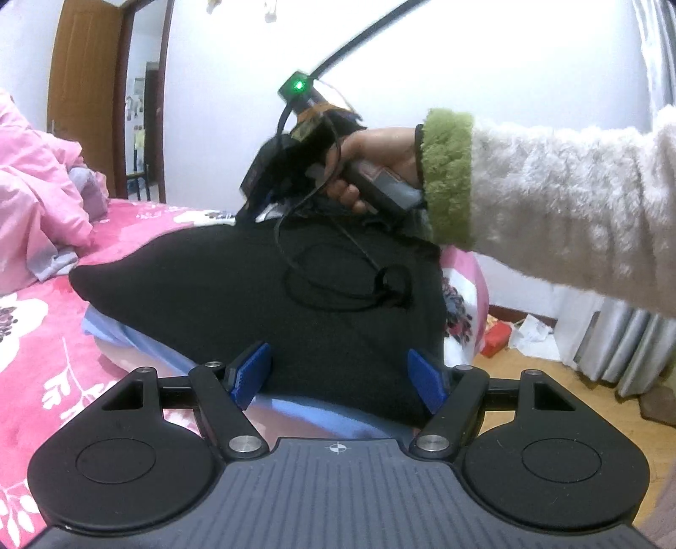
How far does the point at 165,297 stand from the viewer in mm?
187

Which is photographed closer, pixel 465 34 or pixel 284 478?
pixel 284 478

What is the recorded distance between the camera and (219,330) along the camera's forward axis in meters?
0.166

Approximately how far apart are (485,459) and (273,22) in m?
1.674

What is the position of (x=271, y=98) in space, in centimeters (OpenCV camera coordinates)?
(-31.7, -84.1, 128.3)

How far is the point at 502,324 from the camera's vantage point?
1.108 metres

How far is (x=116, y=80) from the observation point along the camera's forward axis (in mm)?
1682

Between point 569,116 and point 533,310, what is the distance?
0.831m

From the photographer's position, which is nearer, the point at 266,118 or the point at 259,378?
the point at 259,378

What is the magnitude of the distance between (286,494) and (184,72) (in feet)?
6.690

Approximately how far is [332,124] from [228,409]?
0.902 feet

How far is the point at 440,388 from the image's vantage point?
0.322 ft

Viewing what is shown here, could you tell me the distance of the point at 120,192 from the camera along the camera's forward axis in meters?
2.110

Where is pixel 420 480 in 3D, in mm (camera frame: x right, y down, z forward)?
(15, 38, 50)

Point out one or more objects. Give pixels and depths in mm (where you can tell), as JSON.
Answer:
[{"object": "black garment", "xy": [253, 295], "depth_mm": 193}, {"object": "wooden floor", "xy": [528, 363]}, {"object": "bed", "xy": [37, 346]}]

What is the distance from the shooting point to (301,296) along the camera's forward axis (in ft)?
0.641

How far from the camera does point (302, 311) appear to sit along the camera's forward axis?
0.182 metres

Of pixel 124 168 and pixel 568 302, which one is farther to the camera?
pixel 124 168
